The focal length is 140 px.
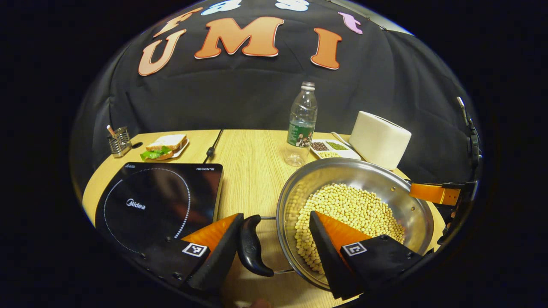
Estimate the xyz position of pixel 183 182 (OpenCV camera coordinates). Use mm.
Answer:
(-142, 49, 179)

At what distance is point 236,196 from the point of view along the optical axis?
236mm

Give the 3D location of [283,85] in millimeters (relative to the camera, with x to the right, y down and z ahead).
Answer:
(48, -365, 556)

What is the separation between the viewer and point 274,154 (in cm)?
39.3

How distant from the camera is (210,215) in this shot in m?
0.141

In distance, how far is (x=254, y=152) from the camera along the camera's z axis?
0.393 m

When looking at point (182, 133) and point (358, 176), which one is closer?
point (358, 176)

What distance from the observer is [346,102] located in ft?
2.121

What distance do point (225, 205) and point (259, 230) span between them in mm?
78

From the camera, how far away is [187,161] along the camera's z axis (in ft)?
1.032

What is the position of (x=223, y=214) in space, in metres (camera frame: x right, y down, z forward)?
(-0.081, 0.110, 0.195)

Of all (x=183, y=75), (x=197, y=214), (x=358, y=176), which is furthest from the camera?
(x=183, y=75)

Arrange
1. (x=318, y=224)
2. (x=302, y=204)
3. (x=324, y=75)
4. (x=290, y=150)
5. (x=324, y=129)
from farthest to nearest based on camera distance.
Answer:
(x=324, y=129) → (x=324, y=75) → (x=290, y=150) → (x=302, y=204) → (x=318, y=224)

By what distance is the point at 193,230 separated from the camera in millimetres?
114

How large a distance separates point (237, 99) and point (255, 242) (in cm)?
61.4

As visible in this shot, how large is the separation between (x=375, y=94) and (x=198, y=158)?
1018 millimetres

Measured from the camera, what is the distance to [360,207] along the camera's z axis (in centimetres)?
19.4

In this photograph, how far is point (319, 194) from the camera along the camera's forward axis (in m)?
0.220

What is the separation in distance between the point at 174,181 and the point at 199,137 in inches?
12.62

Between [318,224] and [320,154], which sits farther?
[320,154]

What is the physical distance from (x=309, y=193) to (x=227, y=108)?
21.89 inches

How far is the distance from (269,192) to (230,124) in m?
0.490

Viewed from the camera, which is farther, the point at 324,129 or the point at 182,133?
the point at 324,129
